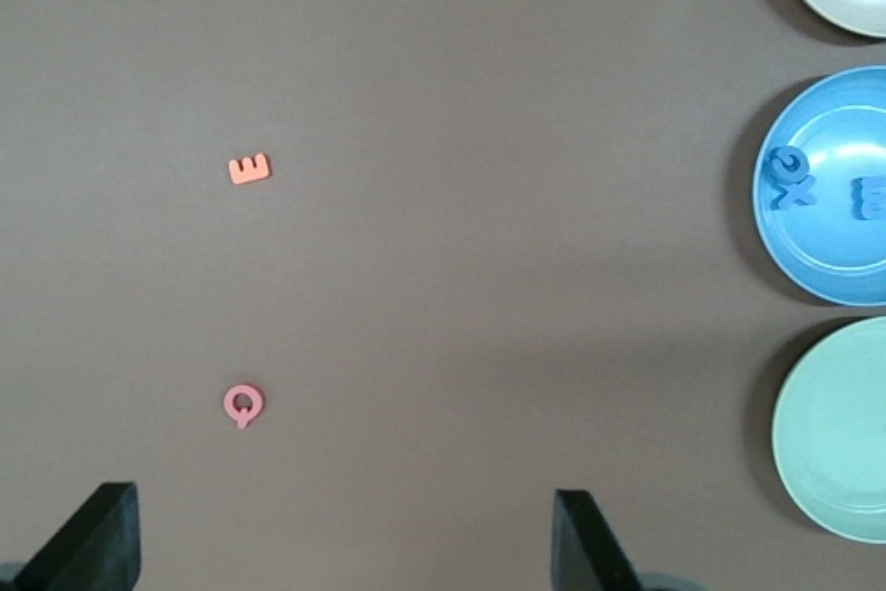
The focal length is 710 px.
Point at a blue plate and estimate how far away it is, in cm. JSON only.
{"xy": [861, 175], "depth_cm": 59.7}
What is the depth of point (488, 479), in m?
0.62
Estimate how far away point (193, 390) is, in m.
0.62
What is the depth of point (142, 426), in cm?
62.4
